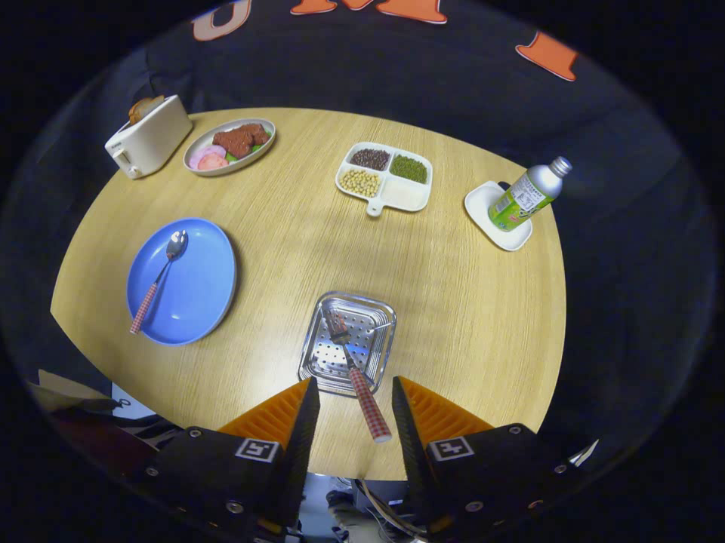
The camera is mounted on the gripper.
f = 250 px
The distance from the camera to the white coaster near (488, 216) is 15.1 inches.
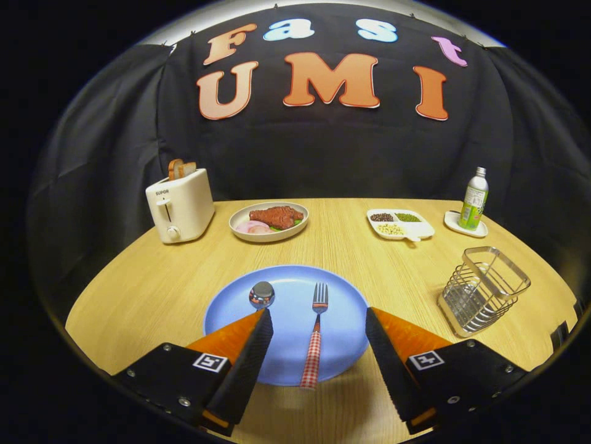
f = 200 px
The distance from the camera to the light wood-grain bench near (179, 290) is 11.2 inches.
